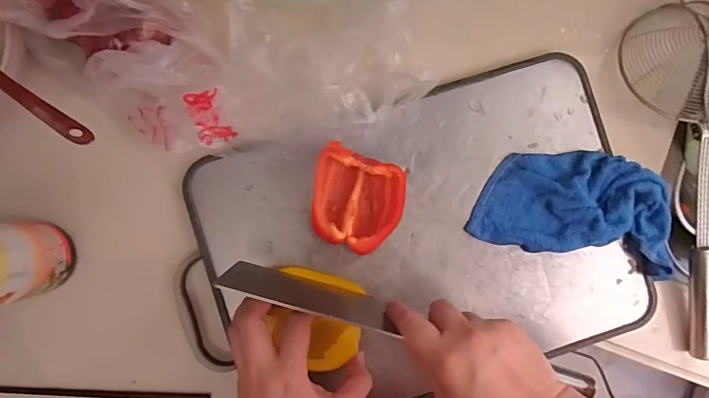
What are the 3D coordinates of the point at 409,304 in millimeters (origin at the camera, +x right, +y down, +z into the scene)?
(55, 105, 419)

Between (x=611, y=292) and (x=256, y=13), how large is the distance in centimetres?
44.7

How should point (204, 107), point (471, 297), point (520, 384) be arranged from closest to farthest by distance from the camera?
point (520, 384) → point (204, 107) → point (471, 297)

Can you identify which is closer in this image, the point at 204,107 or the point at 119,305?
the point at 204,107

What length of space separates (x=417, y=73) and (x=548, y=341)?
0.958ft

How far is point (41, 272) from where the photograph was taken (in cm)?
36.6

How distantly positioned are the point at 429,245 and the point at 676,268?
10.71 inches

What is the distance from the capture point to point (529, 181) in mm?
421

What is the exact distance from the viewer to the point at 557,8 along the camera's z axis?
46.1 cm

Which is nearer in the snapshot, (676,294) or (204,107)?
(204,107)

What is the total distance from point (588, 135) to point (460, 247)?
0.596ft

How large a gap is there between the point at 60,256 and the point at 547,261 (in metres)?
0.470

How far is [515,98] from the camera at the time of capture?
1.416 feet

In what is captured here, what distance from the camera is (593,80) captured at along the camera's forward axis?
1.510 ft

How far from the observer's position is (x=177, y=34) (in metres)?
0.365

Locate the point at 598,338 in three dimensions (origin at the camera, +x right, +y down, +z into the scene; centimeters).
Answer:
(24.7, 14.1, 42.5)

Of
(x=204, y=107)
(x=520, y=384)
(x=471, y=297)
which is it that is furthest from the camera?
(x=471, y=297)

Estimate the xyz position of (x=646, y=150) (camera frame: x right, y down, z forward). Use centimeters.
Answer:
(31.6, -5.3, 45.5)

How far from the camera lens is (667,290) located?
1.493 ft

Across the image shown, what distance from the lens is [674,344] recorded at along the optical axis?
44.8 centimetres

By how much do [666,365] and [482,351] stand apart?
306 millimetres

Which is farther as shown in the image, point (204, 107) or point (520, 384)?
point (204, 107)

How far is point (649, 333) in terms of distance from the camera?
1.472 feet
